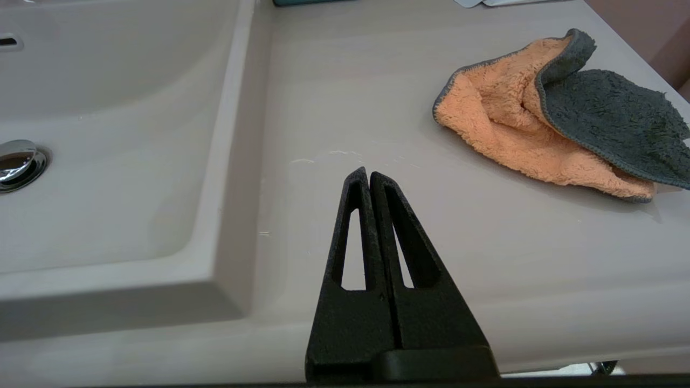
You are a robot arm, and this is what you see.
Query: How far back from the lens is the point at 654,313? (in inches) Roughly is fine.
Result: 8 in
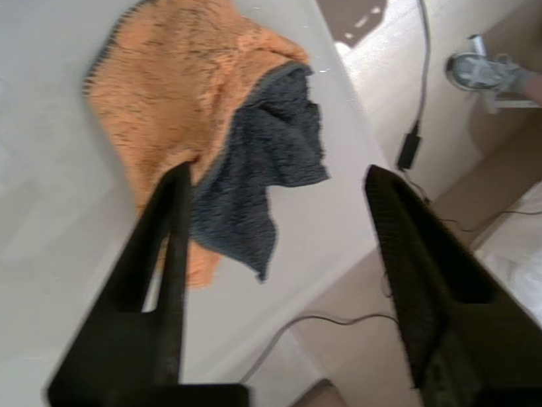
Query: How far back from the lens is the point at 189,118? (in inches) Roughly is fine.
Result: 8 in
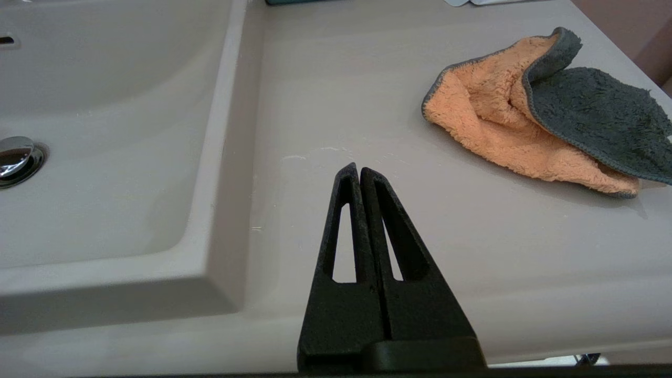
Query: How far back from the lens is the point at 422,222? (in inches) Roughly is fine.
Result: 9 in
